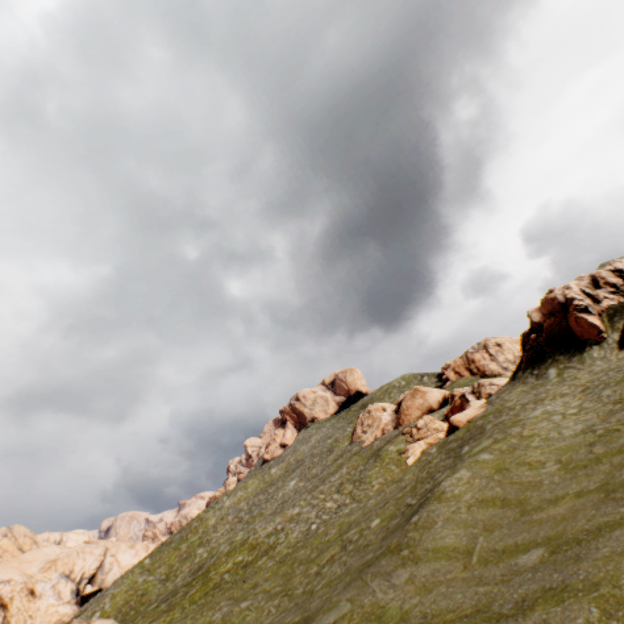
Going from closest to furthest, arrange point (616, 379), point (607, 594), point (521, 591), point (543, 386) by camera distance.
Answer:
point (607, 594)
point (521, 591)
point (616, 379)
point (543, 386)

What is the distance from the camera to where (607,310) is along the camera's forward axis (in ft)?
104

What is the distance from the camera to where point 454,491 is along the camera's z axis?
60.2ft

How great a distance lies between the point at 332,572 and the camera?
22.4m

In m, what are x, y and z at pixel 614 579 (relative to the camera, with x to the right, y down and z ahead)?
(4.82, 4.34, 7.15)

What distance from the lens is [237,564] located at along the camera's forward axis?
147ft

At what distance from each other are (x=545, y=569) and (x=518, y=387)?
25.8 metres

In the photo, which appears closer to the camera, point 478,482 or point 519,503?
point 519,503

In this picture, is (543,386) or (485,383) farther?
(485,383)

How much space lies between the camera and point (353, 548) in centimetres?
2468

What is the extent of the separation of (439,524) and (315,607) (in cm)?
609

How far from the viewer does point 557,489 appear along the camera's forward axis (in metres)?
14.9

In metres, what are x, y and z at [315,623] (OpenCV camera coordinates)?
(0.04, 10.30, 13.92)

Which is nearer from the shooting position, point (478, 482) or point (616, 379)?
point (478, 482)

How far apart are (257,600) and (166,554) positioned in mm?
55891

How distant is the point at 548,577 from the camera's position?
29.1ft

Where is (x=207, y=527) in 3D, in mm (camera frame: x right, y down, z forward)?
(-19235, 39067, 74910)

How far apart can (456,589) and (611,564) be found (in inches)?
185

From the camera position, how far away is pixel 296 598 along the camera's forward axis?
22373 mm

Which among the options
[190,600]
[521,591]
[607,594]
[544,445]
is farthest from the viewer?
[190,600]

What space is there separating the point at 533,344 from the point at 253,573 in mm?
31749

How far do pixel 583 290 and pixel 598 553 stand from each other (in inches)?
1169

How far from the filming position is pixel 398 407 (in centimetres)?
7631
